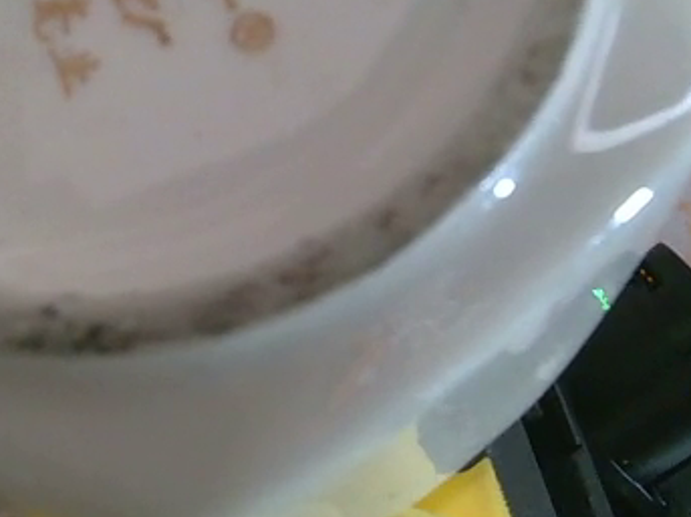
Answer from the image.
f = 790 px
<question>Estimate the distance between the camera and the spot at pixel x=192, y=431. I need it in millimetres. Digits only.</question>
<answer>52</answer>
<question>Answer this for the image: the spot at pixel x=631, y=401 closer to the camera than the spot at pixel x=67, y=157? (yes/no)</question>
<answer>No.</answer>
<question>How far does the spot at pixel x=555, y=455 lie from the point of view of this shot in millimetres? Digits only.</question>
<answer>187</answer>
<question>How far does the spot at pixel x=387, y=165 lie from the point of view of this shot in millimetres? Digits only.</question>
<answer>52</answer>
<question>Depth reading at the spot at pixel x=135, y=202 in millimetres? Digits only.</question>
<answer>49</answer>
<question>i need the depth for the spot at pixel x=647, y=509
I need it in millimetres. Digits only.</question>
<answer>261</answer>
